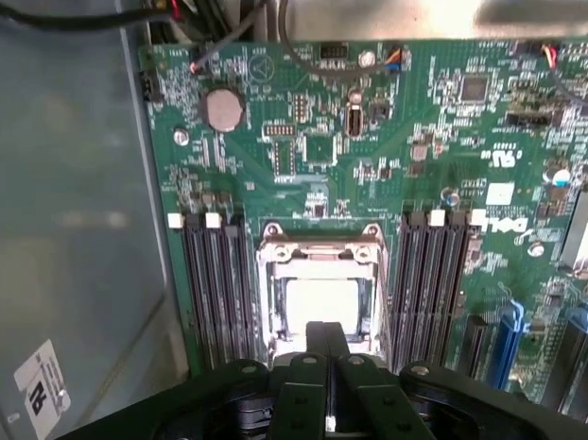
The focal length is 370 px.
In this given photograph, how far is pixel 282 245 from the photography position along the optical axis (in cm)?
21.1

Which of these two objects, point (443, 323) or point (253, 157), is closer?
point (253, 157)

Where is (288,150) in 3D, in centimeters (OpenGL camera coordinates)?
(-0.3, 3.6, -19.5)

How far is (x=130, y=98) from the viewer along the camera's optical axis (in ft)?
0.595

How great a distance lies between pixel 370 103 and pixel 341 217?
6.2 cm

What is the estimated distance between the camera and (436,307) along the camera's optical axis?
22.2 centimetres

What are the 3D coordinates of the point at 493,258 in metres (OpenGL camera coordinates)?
(0.114, -0.022, -0.212)

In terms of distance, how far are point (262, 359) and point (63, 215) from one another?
0.164m

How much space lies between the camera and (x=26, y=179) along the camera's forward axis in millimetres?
114

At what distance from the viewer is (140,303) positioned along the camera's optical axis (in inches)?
7.57

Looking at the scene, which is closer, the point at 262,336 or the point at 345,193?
the point at 345,193

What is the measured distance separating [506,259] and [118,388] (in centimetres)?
21.5

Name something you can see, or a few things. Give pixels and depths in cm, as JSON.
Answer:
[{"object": "grey case wall", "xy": [77, 232], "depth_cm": 14.0}, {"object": "pale cpu", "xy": [322, 299], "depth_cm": 21.9}, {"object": "silvery cpu cover", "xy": [322, 254], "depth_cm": 21.1}, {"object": "coin battery", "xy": [223, 110], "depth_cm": 18.4}]

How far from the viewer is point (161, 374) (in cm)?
22.4

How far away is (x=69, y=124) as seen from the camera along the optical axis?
5.34 inches

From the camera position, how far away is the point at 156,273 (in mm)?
211

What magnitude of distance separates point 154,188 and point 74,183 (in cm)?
6.8
